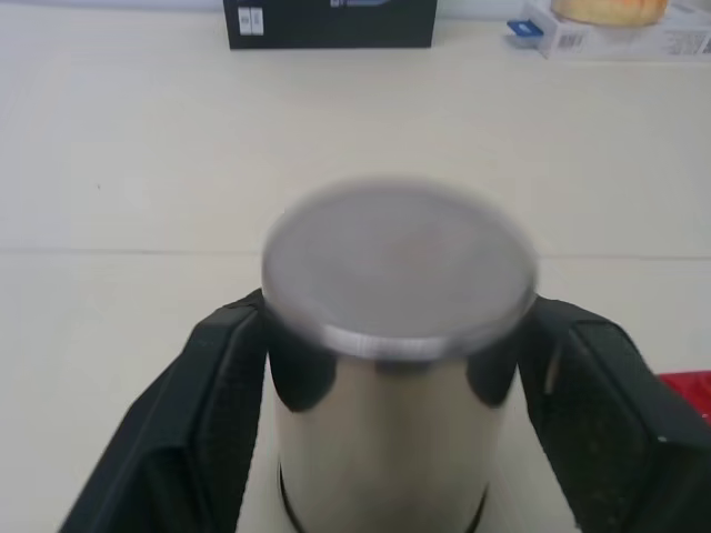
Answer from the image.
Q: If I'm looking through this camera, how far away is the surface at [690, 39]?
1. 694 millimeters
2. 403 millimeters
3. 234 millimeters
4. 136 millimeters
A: 2.
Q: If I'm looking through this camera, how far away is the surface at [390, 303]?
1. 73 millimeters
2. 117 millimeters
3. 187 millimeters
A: 1.
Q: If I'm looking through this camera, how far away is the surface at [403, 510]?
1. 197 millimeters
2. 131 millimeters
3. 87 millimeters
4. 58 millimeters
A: 3.
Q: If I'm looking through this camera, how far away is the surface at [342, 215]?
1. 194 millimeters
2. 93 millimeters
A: 2.
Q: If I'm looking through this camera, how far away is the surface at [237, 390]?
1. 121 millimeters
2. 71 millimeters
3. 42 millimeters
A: 2.
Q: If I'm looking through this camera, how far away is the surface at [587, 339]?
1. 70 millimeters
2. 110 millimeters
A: 1.
